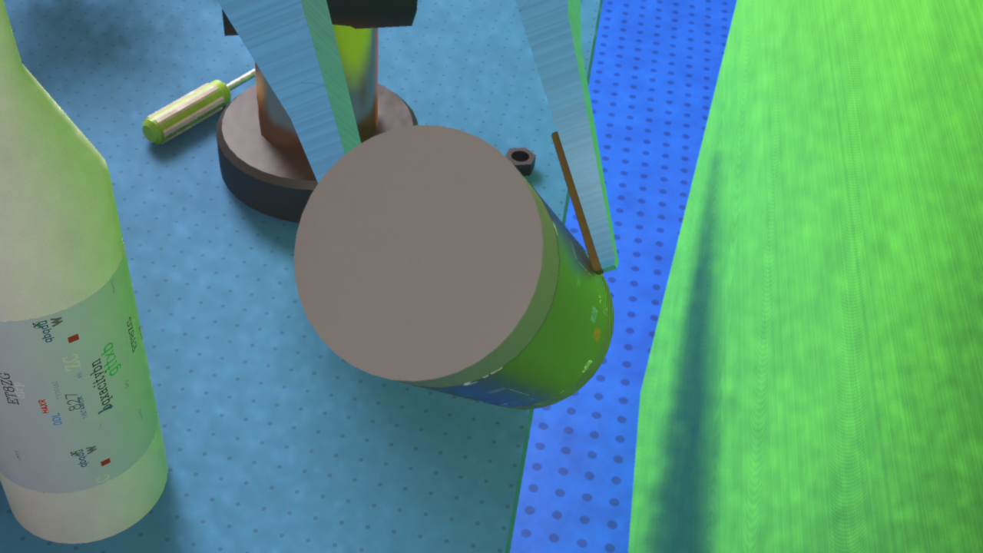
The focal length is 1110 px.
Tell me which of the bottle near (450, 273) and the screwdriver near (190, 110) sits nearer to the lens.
bottle
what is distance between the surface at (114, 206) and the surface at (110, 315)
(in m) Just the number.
0.05
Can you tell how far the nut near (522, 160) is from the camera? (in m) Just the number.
0.77
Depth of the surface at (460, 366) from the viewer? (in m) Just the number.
0.19
